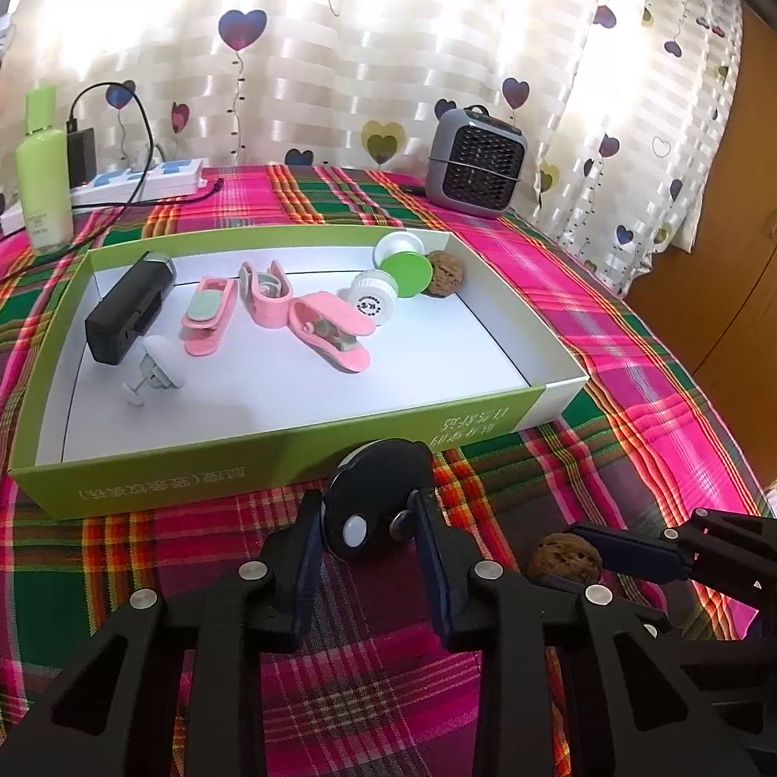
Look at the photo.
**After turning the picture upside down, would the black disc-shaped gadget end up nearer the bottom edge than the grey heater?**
no

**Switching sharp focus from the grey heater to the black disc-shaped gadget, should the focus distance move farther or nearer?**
nearer

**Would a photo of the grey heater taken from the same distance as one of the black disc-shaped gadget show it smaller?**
no

